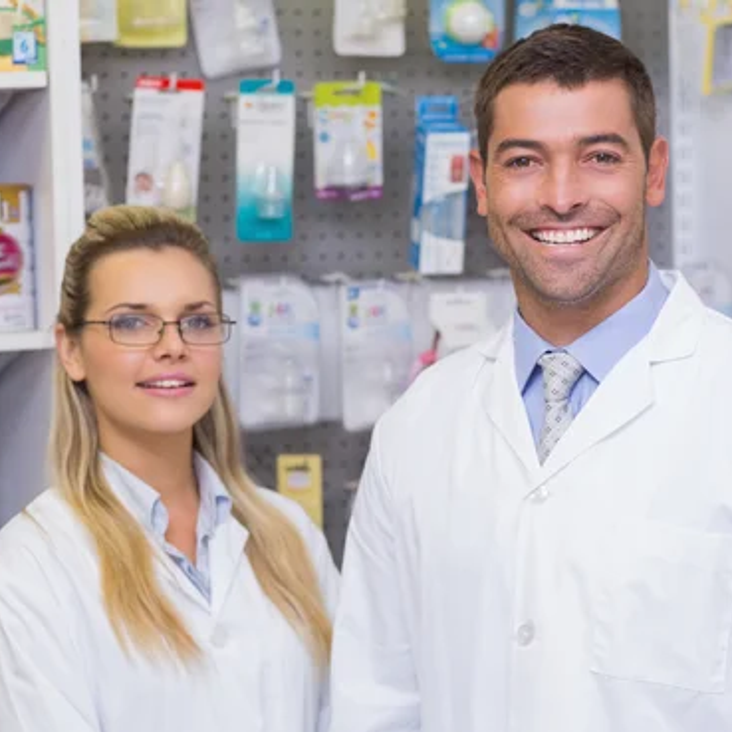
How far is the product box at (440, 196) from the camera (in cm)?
348.0
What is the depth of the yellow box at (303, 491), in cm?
342.8
